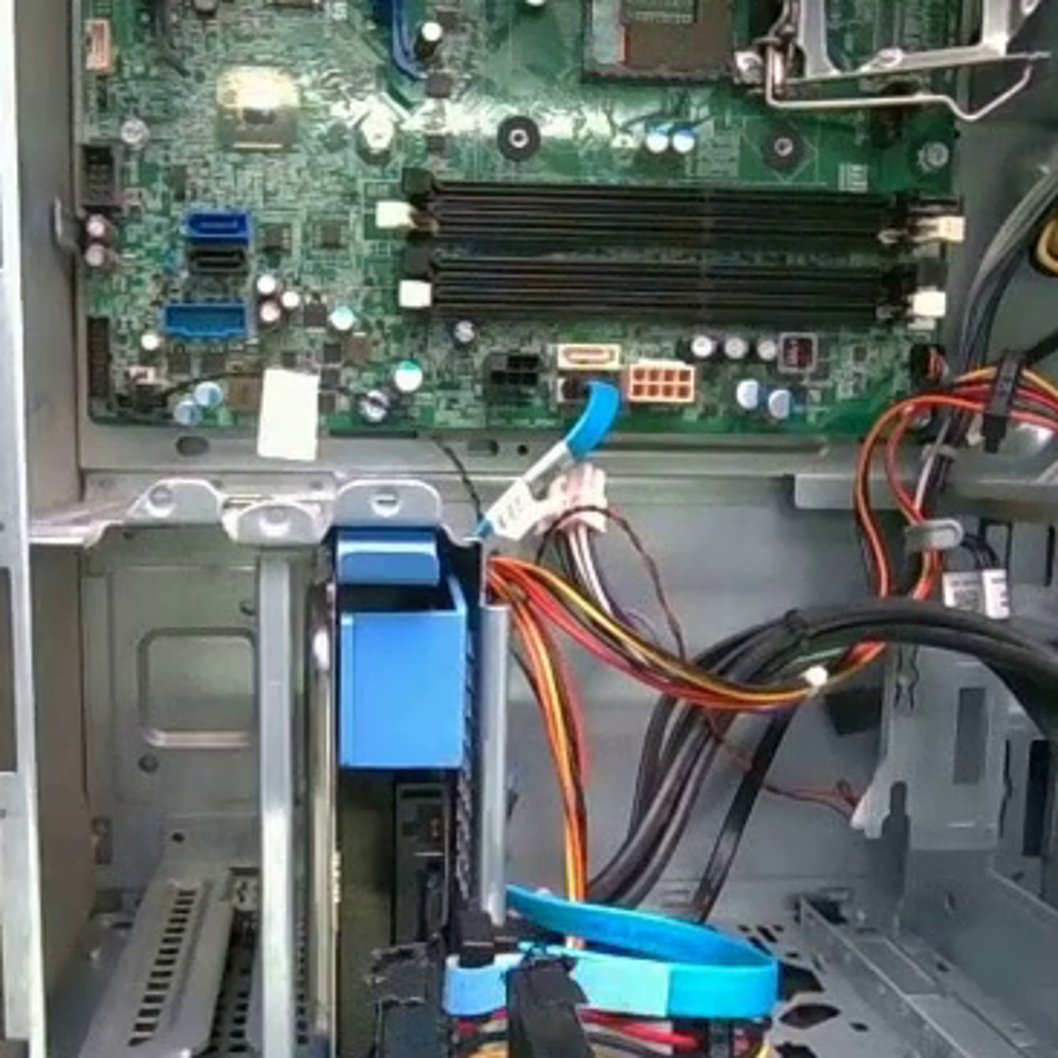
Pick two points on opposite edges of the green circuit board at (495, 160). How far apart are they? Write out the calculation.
Actual size: about 24.5 cm
Edge pixels: (79, 160), (952, 160)
Apparent size = 952 - 79 = 873 px
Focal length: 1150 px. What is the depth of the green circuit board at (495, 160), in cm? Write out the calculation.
Depth = focal length * actual size / apparent size = 1150 * 24.5 / 873 = 32.3 cm
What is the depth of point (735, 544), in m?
0.346
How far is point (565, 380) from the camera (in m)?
0.323
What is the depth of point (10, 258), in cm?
17.1
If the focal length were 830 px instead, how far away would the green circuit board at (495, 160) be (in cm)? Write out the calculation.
Depth = focal length * actual size / apparent size = 830 * 24.5 / 873 = 23.3 cm
